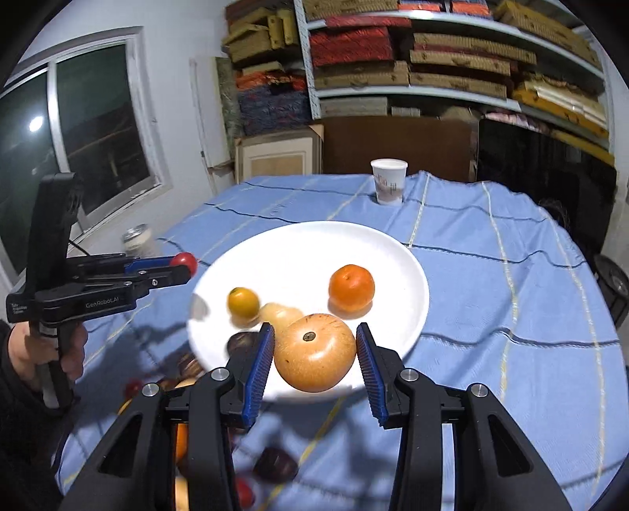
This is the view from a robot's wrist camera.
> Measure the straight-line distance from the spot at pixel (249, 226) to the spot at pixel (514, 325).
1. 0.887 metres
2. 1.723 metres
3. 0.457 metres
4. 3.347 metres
3. 0.457 metres
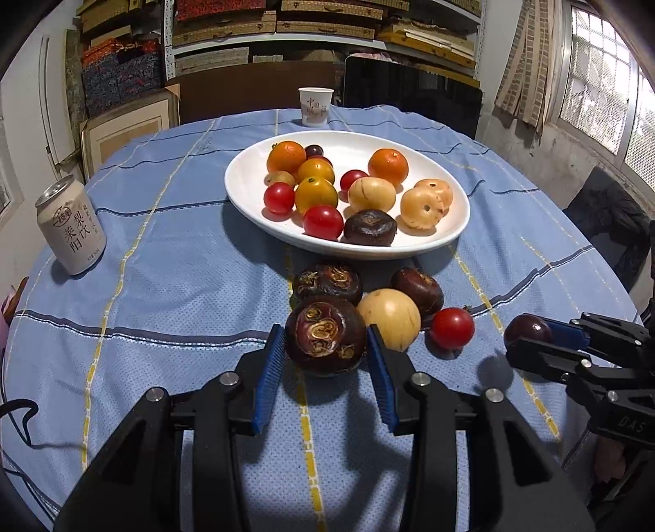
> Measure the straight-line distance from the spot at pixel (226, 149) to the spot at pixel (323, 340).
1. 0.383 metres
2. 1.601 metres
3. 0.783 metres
1. 0.383 metres
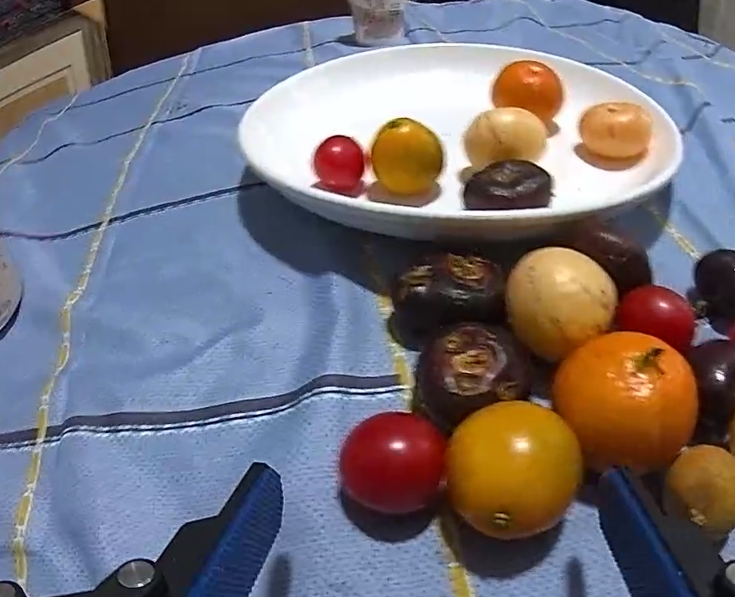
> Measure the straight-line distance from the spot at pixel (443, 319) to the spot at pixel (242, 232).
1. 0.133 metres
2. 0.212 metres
1. 0.133 metres
